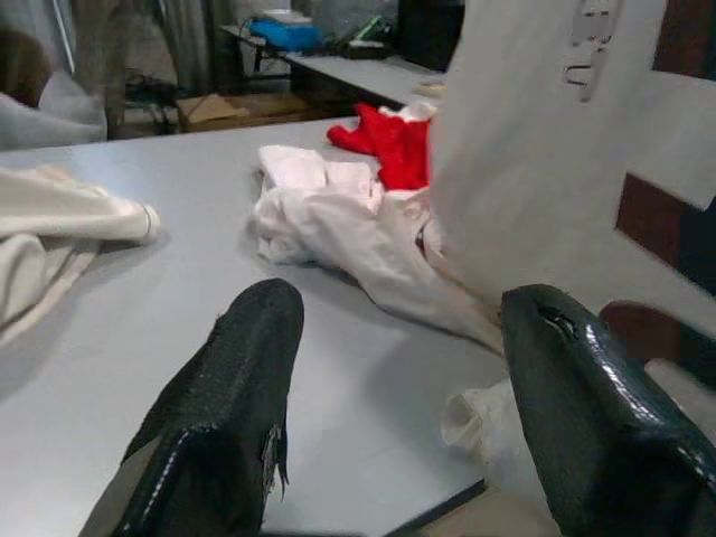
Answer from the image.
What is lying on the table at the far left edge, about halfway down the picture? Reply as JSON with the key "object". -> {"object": "cream-coloured cloth"}
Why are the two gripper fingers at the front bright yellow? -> They aren't yellow; they're black.
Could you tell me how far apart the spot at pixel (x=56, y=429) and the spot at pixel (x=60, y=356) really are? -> roughly 64 millimeters
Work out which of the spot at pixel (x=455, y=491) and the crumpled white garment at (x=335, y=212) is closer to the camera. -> the spot at pixel (x=455, y=491)
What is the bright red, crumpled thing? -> A piece of cloth or clothing
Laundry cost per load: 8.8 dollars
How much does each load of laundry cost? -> Each load of laundry costs 8.8 dollars.
